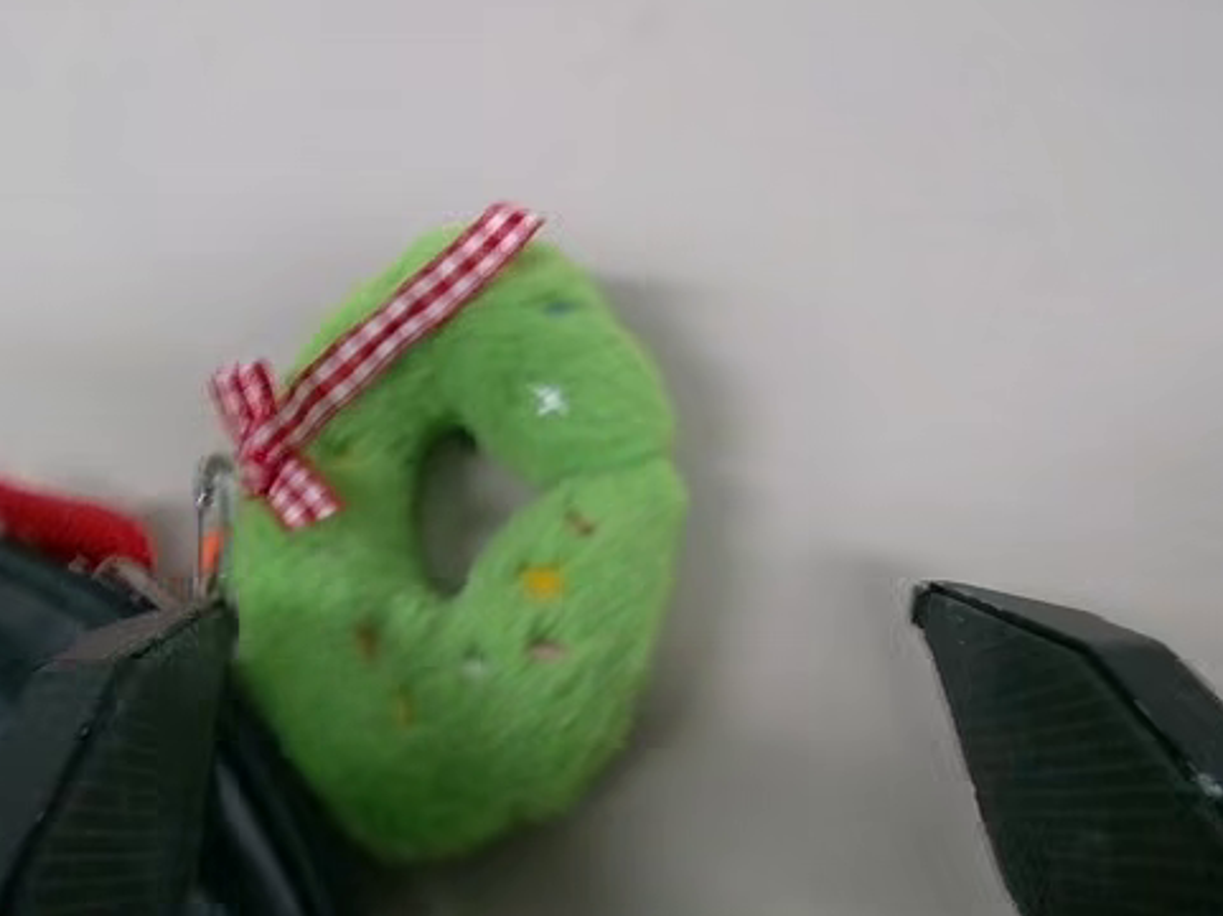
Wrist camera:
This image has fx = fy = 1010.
**Question:** In the real world, how wide is the green plush charm?
A) 0.3 in
B) 1.1 in
C) 0.6 in
D) 2.2 in
**Answer:** D) 2.2 in

**Question:** What's the z-distance of the checked ribbon from the camera?
A) 4.6 in
B) 1.6 in
C) 2.7 in
D) 1.0 in
**Answer:** A) 4.6 in

**Question:** Range to the green plush charm?
A) 1.6 in
B) 4.1 in
C) 1.0 in
D) 2.6 in
**Answer:** B) 4.1 in

**Question:** how far apart the green plush charm @ (446, 721) and the checked ribbon @ (270, 428)
A) 0.3 in
B) 1.6 in
C) 0.5 in
D) 0.9 in
**Answer:** B) 1.6 in

